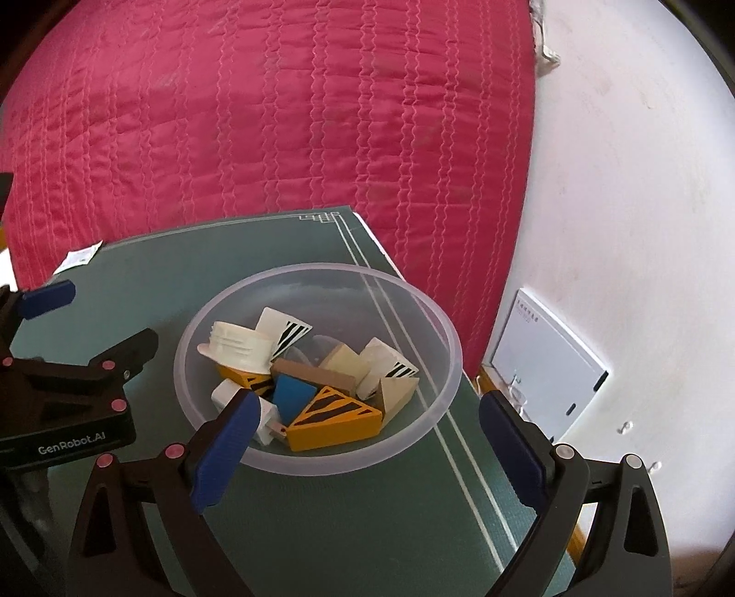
Query: Calculate the distance from pixel (434, 148) to pixel (375, 233).
[1] 48.3 cm
[2] 25.5 cm
[3] 13.4 cm
[4] 91.6 cm
Result: [2] 25.5 cm
Query: distance from camera to pixel (334, 468)?
[1] 12.9 cm
[2] 37.2 cm
[3] 21.9 cm
[4] 63.2 cm
Result: [1] 12.9 cm
Query: Can you tell me which is farther away, pixel (279, 385) or pixel (599, 422)?
[1] pixel (599, 422)
[2] pixel (279, 385)
Result: [1] pixel (599, 422)
Query: From where this photo was taken, how far away is pixel (488, 304)?
[1] 48.2 cm
[2] 26.3 cm
[3] 161.7 cm
[4] 88.3 cm
Result: [4] 88.3 cm
Query: Which one is closer to the lens, pixel (375, 233) or pixel (355, 159), in this image?
[1] pixel (375, 233)
[2] pixel (355, 159)
Result: [2] pixel (355, 159)
Query: What is the depth value of pixel (434, 148)?
[1] 31.5 cm
[2] 9.6 cm
[3] 17.4 cm
[4] 57.1 cm
Result: [4] 57.1 cm
